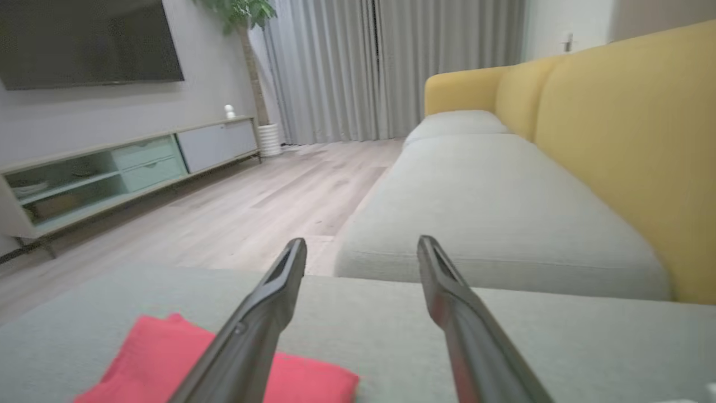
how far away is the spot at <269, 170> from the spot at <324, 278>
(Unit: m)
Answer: 2.455
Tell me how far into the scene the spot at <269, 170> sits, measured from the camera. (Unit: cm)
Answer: 265.6
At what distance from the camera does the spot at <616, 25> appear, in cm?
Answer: 113.3
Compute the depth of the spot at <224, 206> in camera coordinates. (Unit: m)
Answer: 1.866
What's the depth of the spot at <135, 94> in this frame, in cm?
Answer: 207.5
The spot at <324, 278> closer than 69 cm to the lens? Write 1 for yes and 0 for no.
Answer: 1
